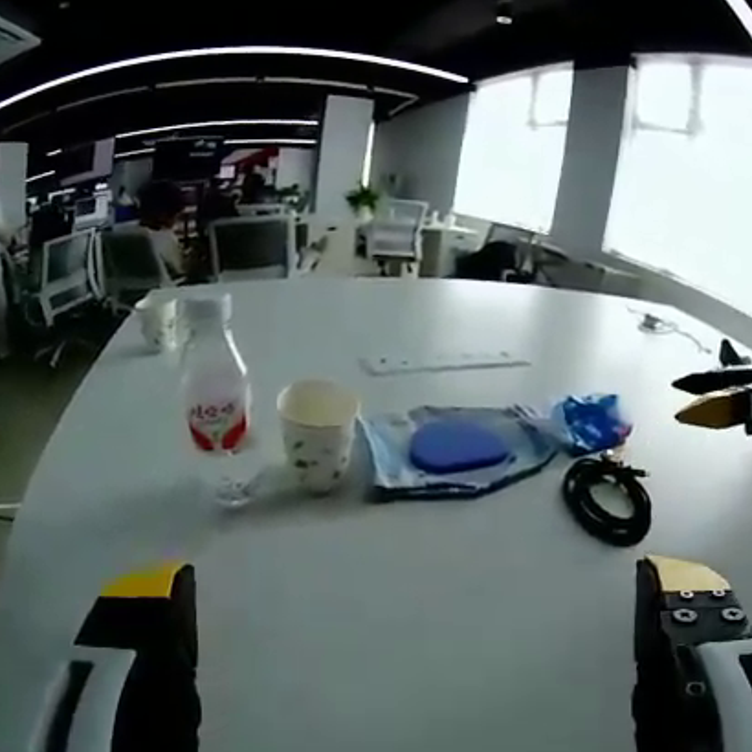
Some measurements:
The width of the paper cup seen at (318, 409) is 2.2 inches.
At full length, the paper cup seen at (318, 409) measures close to 3.9 inches.
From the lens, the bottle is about 9.6 inches away.
